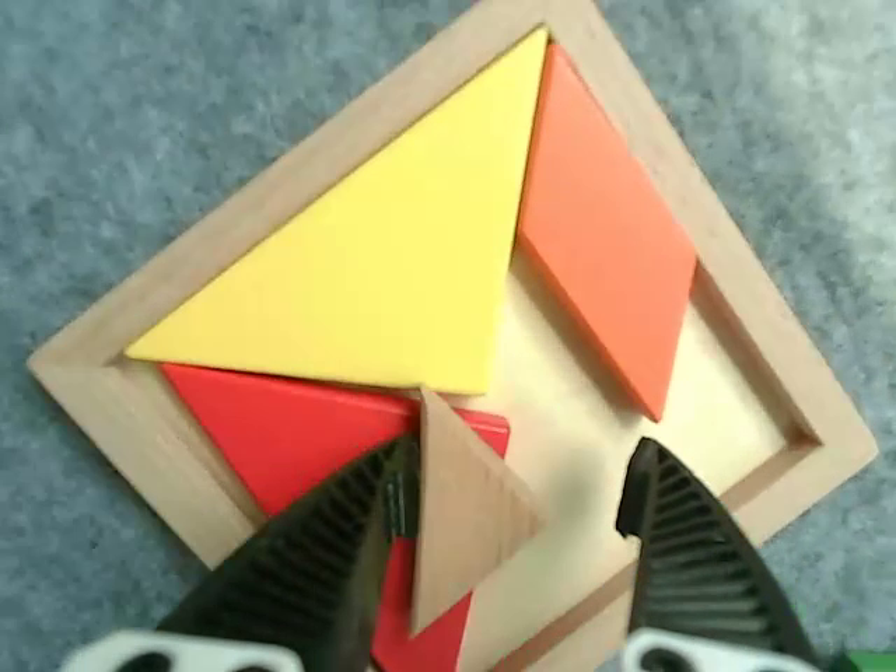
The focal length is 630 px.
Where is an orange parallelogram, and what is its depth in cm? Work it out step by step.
Position in the image: (602, 231)
Edges: (541, 275), (659, 194)
Span in pixels = sqrt((659 - 541)^2 + (275 - 194)^2) = 143 px
Physical span: about 2.7 cm
Depth = focal length * physical span / span in pixels = 630 * 2.7 / 143 = 11.9 cm
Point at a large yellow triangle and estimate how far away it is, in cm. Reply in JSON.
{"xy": [380, 268], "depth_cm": 11.8}
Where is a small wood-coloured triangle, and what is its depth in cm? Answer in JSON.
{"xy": [469, 511], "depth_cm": 11.9}
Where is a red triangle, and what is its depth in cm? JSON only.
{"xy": [282, 427], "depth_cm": 12.0}
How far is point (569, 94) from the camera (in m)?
0.117
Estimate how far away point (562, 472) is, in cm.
13.6
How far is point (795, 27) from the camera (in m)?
0.128
